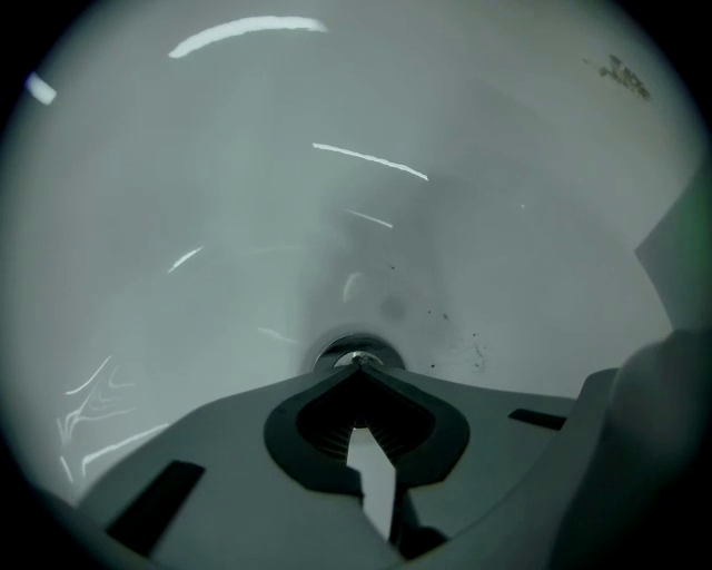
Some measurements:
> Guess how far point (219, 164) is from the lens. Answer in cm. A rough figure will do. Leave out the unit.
13
